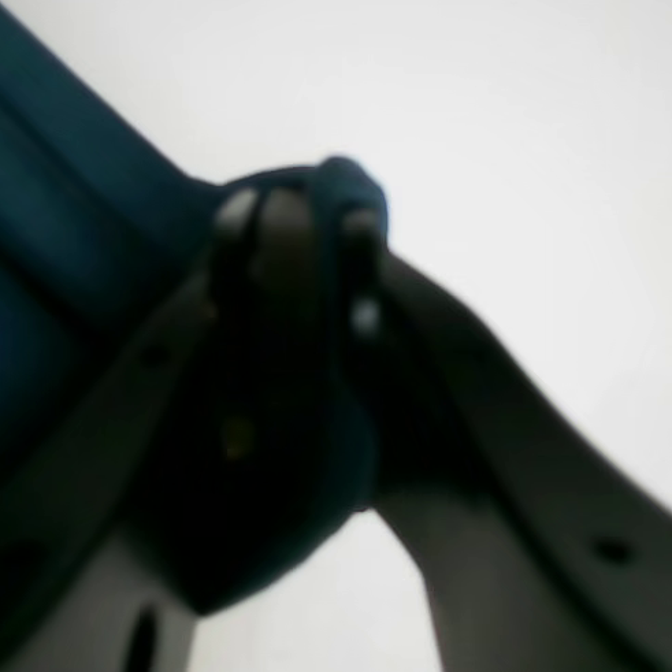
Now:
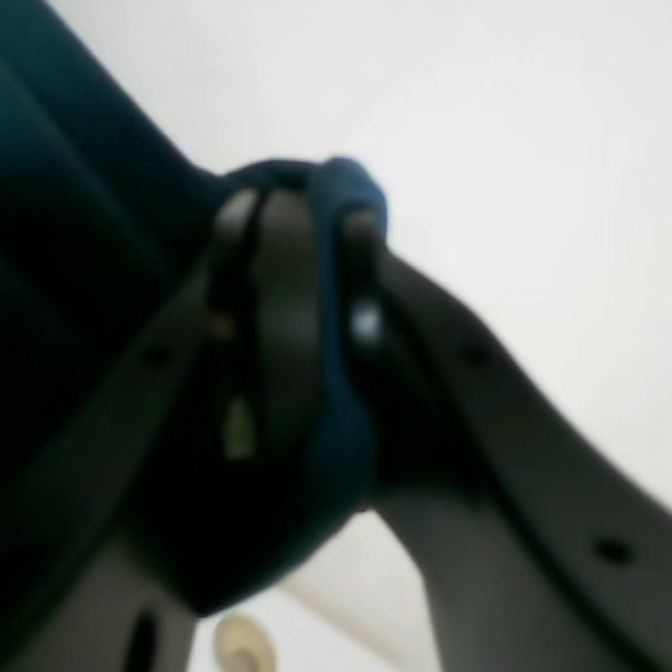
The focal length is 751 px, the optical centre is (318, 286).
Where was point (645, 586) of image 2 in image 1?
on the gripper
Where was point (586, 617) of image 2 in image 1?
on the gripper
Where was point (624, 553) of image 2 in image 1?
on the gripper
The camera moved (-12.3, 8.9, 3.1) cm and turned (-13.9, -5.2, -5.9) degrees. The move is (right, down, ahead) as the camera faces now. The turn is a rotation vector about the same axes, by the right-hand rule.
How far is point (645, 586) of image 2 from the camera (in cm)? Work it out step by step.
Same point in image 1: it moves with the camera, so can't triangulate
Depth by eye ≈ 5.5 cm
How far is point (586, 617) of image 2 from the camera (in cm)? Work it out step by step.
Same point in image 1: it moves with the camera, so can't triangulate
Depth by eye ≈ 5.3 cm
